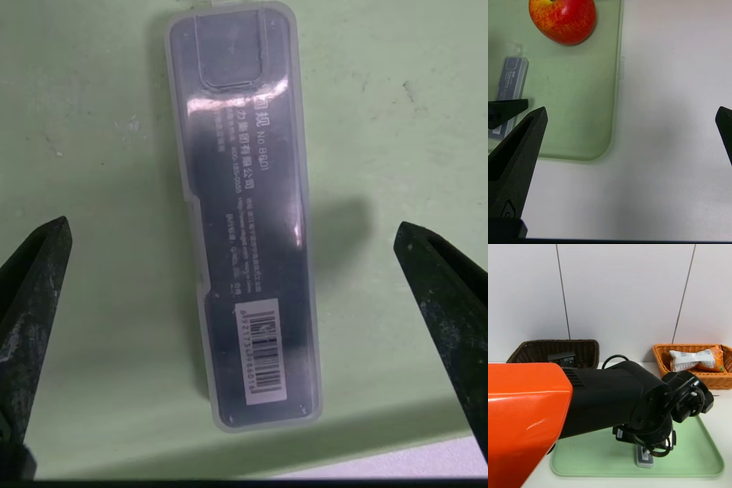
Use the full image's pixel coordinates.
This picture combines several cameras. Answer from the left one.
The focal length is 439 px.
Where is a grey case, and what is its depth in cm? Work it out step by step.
Pixel: (245, 223)
Opposite edges: (193, 221), (308, 211)
Size in the image = sqrt((308 - 193)^2 + (221 - 211)^2) = 115 px
Actual size ≈ 3.4 cm
Depth = focal length * actual size / size in the image = 439 * 3.4 / 115 = 13.0 cm
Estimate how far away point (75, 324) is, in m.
0.147
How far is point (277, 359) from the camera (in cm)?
13.5
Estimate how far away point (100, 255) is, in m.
0.142
